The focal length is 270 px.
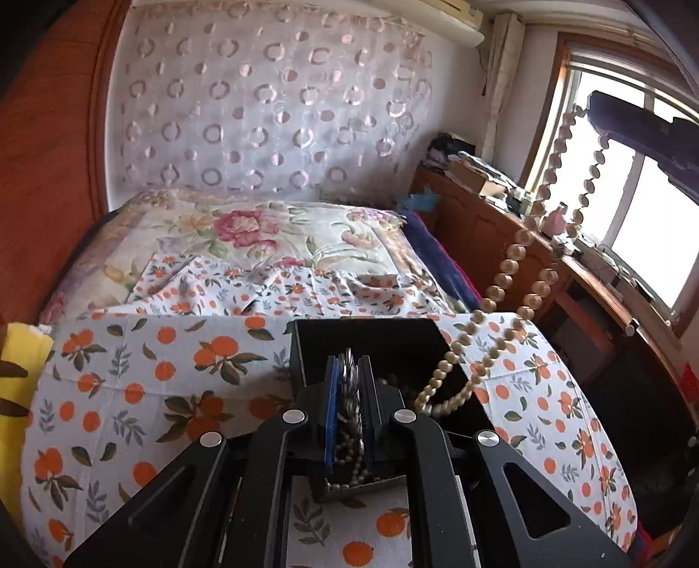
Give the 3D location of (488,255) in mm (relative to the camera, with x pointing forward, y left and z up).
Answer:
(1437, -827, 251)

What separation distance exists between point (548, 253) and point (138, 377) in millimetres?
1495

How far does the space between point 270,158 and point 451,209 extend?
4.340 ft

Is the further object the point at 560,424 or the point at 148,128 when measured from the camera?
the point at 148,128

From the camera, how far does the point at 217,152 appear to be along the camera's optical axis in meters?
1.51

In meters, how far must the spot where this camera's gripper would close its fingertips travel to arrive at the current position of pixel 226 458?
0.08

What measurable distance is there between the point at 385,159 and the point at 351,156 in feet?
0.89

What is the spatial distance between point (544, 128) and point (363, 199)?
154.5 centimetres

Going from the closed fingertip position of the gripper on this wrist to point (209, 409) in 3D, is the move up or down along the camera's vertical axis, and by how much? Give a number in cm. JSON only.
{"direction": "down", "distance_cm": 5.4}

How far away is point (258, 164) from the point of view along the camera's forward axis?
1.67 meters

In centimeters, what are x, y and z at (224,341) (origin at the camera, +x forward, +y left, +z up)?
(23.3, 11.8, -4.2)

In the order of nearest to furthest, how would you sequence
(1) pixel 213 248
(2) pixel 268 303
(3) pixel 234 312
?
1. (3) pixel 234 312
2. (2) pixel 268 303
3. (1) pixel 213 248

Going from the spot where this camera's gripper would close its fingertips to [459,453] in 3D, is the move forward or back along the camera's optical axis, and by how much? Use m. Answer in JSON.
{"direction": "back", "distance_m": 0.066}

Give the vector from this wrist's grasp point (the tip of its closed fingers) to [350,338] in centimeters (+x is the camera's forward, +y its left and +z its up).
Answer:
(8.8, -0.1, 0.1)

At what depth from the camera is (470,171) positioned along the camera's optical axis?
1517mm

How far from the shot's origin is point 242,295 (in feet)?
2.08

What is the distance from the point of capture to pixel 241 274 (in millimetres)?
727

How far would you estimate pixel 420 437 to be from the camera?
68 millimetres

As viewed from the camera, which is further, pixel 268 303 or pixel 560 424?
pixel 268 303

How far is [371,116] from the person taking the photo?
5.350 feet

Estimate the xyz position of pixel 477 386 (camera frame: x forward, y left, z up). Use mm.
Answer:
(259, -140, -97)

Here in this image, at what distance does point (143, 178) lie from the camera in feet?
4.54

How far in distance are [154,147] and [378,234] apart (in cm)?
167.7

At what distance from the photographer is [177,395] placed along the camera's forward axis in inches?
6.96

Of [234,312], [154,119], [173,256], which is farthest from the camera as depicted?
[154,119]

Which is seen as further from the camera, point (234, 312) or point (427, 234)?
point (427, 234)

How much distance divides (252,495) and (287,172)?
202.6 cm
